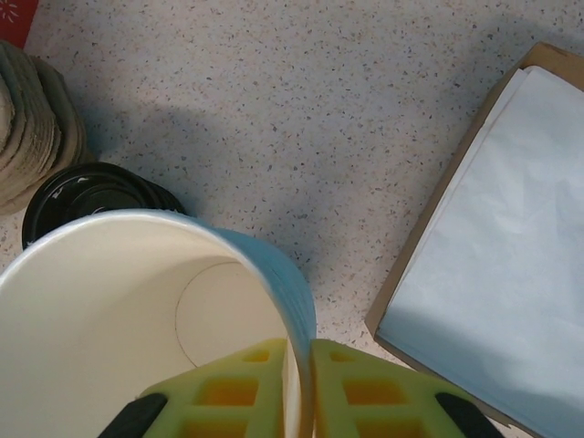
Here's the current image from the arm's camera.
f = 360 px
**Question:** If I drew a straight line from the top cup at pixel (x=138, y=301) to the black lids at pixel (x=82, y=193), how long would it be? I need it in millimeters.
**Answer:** Around 132mm.

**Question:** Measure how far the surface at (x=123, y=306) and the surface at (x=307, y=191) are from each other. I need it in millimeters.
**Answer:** Around 176mm.

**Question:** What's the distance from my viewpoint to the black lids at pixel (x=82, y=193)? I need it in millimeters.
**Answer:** Around 232mm.

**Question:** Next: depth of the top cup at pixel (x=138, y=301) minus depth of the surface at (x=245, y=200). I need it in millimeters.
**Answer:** Around -148mm.

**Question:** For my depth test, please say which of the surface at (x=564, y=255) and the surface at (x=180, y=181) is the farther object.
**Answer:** The surface at (x=180, y=181).

